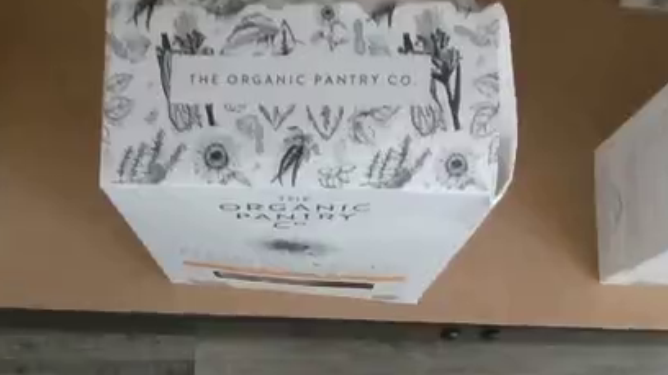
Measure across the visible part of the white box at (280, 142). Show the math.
Real span ≈ 12.2 cm
Edges: (104, 131), (513, 158)
Span in pixels = √((513 − 104)² + (158 − 131)²) = 410 px
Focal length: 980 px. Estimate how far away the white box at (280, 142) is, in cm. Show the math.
Distance = focal length × real span / span in pixels = 980 × 12.2 / 410 = 29.2 cm
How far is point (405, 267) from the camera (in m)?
0.388
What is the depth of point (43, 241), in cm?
48.2
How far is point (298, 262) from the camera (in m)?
0.384
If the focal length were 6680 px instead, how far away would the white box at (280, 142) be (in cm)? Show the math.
Distance = focal length × real span / span in pixels = 6680 × 12.2 / 410 = 198.8 cm
